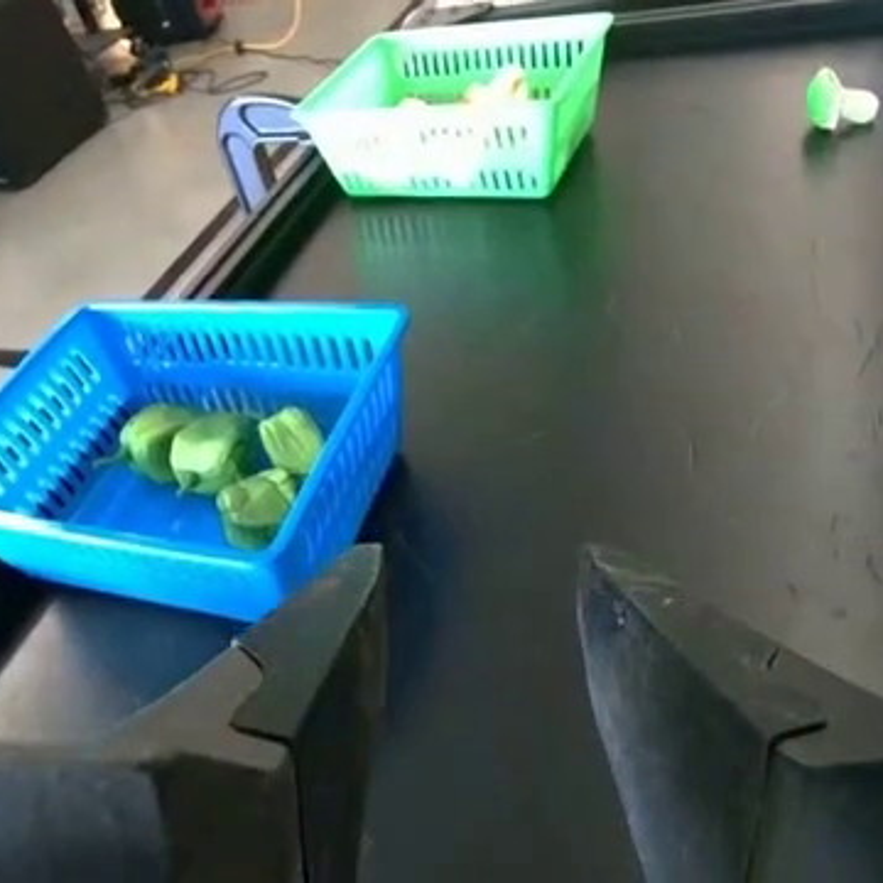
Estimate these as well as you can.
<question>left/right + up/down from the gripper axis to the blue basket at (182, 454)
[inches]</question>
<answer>The sideways and vertical offset from the gripper's axis to the blue basket at (182, 454) is 3.9 inches to the left and 1.9 inches down.</answer>
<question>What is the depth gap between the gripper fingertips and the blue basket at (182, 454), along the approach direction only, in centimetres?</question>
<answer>I'd say 18.1 centimetres.</answer>
